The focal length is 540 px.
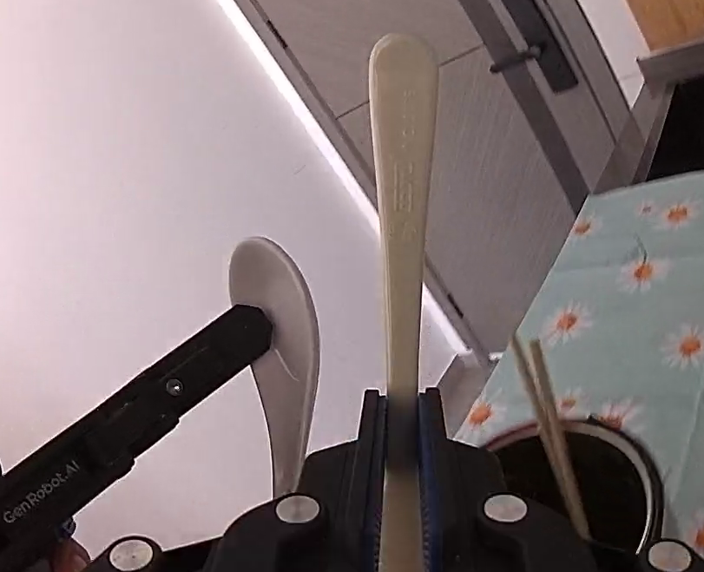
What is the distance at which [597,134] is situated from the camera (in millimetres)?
1129

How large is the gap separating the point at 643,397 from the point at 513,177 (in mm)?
1093

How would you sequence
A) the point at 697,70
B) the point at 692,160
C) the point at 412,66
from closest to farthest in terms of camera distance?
the point at 412,66 → the point at 692,160 → the point at 697,70

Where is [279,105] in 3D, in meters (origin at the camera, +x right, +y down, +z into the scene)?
(-0.236, -0.572, 1.625)

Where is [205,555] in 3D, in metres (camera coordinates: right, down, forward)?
(-0.024, 0.043, 0.076)

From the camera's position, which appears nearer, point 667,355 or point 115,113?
point 667,355

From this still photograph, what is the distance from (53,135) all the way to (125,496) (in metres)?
0.97

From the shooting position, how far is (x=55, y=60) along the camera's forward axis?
1.20 meters

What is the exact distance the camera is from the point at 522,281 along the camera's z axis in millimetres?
1626

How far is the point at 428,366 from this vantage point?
6.483 feet

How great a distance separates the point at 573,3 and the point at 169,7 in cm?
115.1

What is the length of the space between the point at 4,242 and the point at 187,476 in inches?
31.61

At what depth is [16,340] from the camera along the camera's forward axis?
1.14 metres

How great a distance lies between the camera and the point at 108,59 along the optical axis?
129.6 centimetres

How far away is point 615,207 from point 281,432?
59.8 cm

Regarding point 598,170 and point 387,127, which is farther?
point 598,170

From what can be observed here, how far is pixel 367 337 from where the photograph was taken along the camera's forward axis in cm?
179.8

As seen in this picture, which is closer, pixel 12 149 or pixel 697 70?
pixel 697 70

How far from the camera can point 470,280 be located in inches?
69.46

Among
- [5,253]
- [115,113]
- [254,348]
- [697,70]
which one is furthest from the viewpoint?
[115,113]

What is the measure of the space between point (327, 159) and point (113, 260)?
0.77 metres

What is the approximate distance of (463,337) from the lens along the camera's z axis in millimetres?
1997

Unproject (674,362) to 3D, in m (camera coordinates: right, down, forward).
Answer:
(0.267, 0.066, 0.384)
